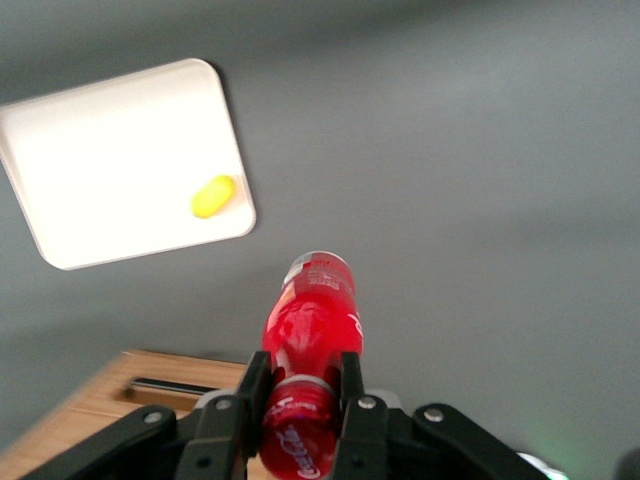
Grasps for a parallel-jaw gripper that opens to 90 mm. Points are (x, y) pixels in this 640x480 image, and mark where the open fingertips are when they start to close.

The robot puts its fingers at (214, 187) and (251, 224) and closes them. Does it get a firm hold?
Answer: No

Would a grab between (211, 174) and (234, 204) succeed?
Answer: Yes

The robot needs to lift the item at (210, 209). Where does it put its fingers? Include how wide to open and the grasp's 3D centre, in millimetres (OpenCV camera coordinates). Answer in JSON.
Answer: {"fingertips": [[202, 180], [229, 212]], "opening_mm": 61, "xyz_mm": [-163, -66, 578]}

